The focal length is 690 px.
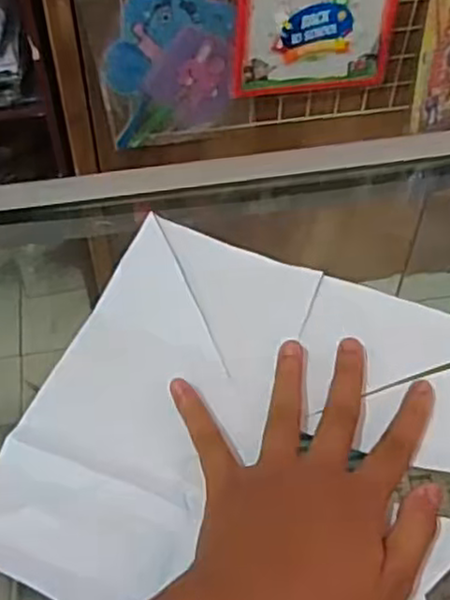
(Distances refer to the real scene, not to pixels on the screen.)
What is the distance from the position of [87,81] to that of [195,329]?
39.46 inches

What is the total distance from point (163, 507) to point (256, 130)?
3.832 feet

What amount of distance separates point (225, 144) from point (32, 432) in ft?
3.765

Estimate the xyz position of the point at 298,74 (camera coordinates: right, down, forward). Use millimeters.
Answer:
(134, -413, 1284)

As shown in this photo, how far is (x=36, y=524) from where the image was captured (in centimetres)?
29.3

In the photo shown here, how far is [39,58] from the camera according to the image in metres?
1.219

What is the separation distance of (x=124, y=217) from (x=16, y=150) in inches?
13.67

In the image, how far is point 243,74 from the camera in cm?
126.0

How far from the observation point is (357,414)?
0.328 meters

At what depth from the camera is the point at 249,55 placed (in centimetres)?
124.1

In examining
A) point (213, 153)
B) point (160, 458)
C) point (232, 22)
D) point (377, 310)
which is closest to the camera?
point (160, 458)

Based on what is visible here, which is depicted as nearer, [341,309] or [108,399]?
[108,399]

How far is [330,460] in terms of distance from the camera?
0.306m

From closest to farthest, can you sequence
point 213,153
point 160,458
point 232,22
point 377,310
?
point 160,458 < point 377,310 < point 232,22 < point 213,153

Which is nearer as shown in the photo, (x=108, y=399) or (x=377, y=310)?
(x=108, y=399)

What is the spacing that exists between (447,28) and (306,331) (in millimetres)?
1066

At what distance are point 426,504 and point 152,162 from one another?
3.933 ft

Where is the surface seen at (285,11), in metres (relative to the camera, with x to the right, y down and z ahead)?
(0.102, -0.490, 1.190)

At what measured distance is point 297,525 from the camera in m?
0.270

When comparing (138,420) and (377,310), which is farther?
(377,310)

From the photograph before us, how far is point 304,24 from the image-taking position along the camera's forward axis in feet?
3.981

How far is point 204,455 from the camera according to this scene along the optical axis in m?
0.312

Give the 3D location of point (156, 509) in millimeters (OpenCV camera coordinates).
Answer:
(-31, 93, 306)
